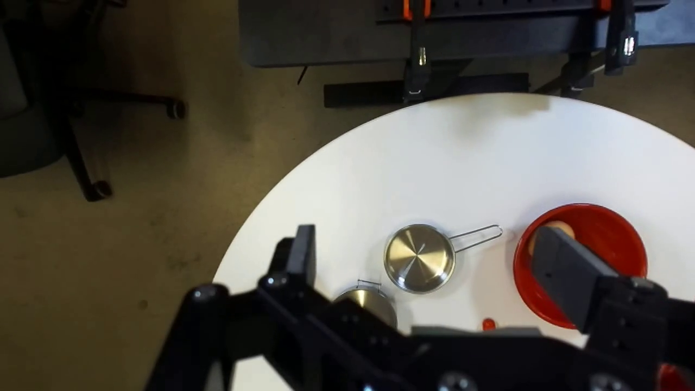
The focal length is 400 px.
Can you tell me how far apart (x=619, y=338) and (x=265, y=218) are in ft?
1.831

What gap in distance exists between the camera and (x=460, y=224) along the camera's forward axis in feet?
1.914

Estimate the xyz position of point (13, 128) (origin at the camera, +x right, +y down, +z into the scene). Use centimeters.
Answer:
(-79.2, -16.0, 94.1)

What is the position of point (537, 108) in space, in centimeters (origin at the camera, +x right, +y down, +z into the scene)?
(26.2, -12.4, 55.8)

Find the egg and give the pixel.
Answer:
(562,226)

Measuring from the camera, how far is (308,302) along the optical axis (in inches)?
4.12

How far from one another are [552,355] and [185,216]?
1.490 m

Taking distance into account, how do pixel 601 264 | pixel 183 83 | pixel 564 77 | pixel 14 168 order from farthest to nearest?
pixel 183 83 > pixel 14 168 > pixel 564 77 > pixel 601 264

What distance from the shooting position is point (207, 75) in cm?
142.3

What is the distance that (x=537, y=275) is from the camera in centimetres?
16.0

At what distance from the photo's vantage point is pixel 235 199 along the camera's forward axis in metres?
1.412

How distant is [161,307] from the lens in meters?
1.463

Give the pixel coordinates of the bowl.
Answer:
(613, 244)

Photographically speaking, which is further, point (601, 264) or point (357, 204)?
point (357, 204)

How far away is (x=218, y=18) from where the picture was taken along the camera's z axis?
4.642 ft

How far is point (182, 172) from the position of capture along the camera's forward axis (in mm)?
1437

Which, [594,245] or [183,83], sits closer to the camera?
[594,245]

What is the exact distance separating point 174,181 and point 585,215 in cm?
131.6

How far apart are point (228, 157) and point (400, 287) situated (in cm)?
101.5
